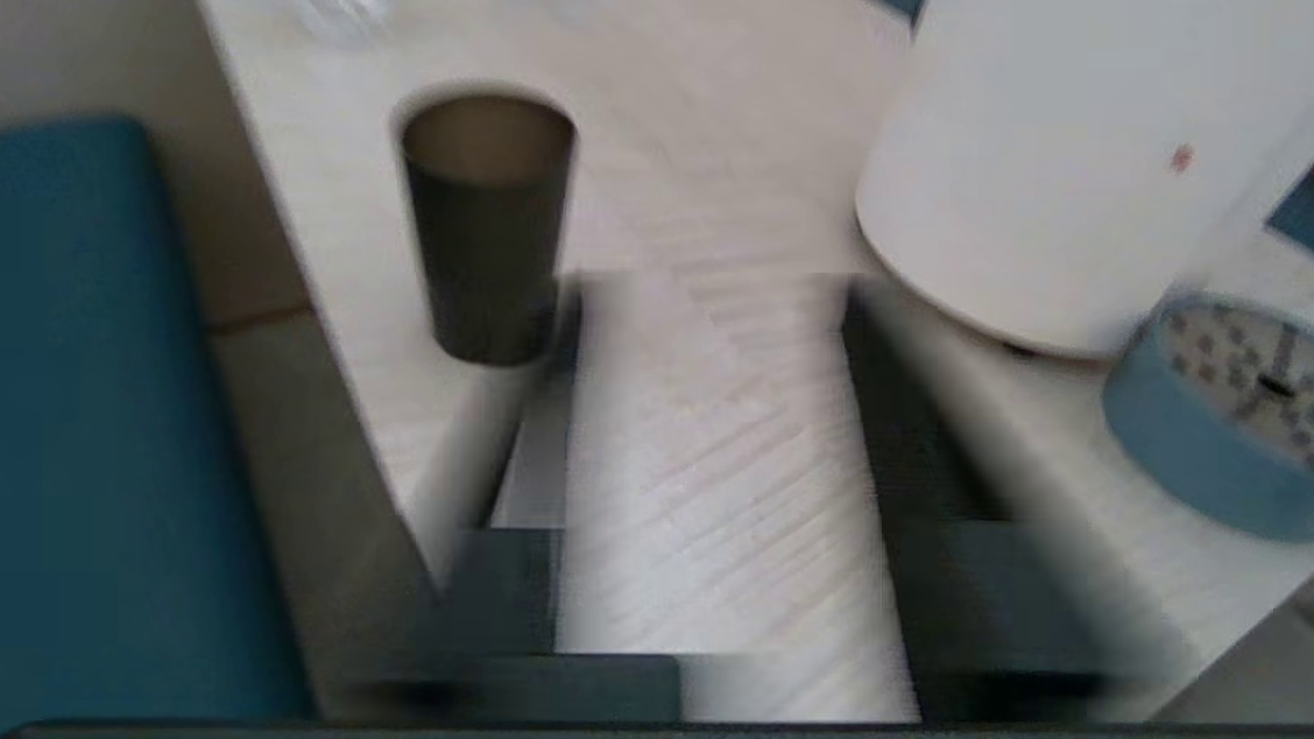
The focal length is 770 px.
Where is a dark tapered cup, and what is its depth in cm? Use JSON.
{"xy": [486, 140], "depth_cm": 35.1}
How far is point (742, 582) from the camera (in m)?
0.306
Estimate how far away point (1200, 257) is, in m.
0.367
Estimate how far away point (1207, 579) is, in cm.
33.3
